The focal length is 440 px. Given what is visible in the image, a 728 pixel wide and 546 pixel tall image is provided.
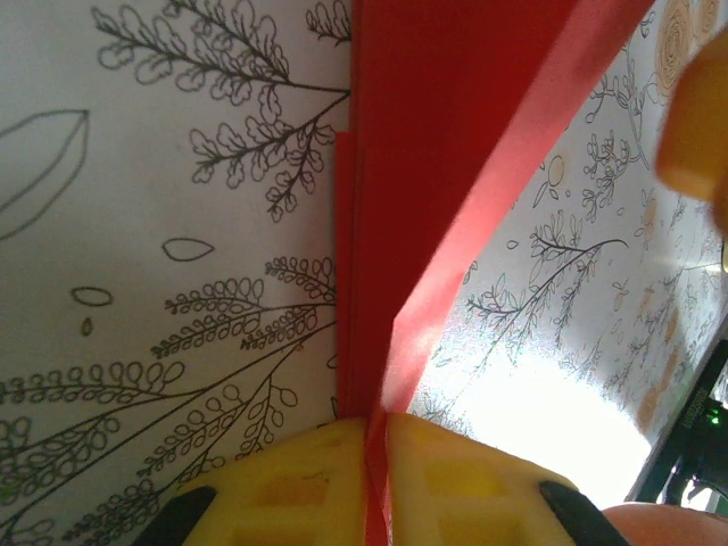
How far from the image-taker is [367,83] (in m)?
0.072

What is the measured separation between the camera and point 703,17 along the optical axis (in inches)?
7.35

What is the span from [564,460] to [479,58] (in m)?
0.175

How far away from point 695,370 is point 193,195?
413 millimetres

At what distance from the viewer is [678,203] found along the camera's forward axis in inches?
8.66

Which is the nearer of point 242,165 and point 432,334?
point 242,165

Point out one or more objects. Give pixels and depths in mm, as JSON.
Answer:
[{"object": "folded paper", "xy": [433, 135], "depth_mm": 72}]

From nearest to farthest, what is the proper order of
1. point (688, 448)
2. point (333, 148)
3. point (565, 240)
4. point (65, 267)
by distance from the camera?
point (65, 267)
point (333, 148)
point (565, 240)
point (688, 448)

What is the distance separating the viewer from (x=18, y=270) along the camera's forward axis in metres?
0.050

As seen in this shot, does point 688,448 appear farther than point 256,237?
Yes

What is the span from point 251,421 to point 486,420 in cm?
8.1

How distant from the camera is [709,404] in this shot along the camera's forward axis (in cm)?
35.2

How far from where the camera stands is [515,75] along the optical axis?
70 millimetres

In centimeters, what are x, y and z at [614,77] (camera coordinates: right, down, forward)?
(8.0, -6.4, 14.3)

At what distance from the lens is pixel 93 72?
0.051 meters

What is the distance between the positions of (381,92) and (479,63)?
0.016 metres

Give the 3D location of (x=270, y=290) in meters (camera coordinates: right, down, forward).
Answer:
(-0.016, 0.003, 0.073)

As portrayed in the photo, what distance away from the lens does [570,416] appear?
17.9cm
